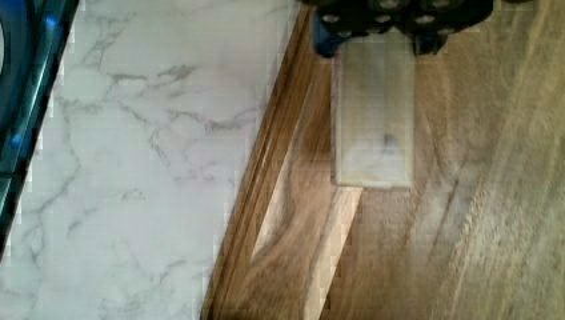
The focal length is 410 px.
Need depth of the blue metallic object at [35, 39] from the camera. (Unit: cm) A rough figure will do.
38 cm

